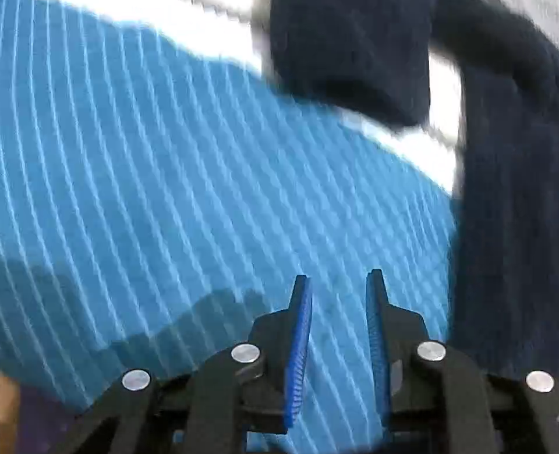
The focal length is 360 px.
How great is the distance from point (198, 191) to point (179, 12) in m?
0.13

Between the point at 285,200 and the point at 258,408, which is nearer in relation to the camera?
the point at 258,408

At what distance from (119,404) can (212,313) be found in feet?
0.35

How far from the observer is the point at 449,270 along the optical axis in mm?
248

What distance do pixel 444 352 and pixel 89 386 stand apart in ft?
0.50

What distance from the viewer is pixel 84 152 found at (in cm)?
16.3

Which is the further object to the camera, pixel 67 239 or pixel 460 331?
pixel 460 331

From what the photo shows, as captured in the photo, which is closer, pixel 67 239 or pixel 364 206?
pixel 67 239

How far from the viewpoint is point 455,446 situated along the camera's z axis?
0.05 m

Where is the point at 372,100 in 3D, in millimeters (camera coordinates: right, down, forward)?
(64, -89, 234)

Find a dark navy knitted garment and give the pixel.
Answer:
(527, 172)

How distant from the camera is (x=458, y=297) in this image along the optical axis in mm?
245

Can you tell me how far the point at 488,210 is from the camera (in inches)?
10.76

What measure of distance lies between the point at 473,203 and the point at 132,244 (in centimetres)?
26.4

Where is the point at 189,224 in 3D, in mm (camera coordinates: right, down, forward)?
(-46, 0, 179)

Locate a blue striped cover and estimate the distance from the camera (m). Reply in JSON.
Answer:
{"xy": [102, 148], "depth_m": 0.168}

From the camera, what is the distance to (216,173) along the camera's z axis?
192 millimetres

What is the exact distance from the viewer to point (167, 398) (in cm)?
7.4

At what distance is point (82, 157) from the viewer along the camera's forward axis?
0.16 metres
